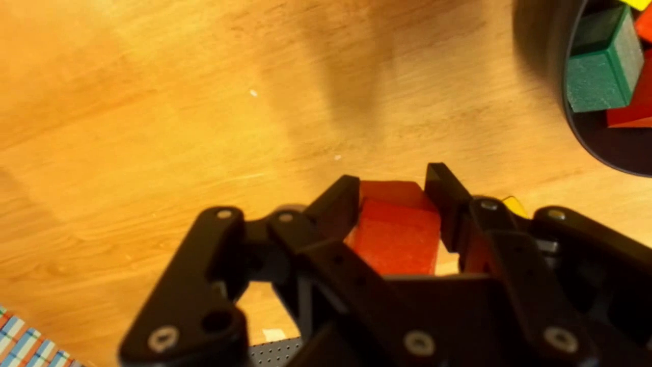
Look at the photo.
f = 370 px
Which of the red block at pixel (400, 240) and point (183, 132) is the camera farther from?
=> point (183, 132)
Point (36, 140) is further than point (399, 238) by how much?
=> approximately 12.7 centimetres
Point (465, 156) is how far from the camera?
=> approximately 26.6 centimetres
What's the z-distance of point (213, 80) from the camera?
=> approximately 24.2 centimetres
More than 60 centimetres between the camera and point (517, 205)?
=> nope
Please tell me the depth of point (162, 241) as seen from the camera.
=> approximately 31.7 centimetres
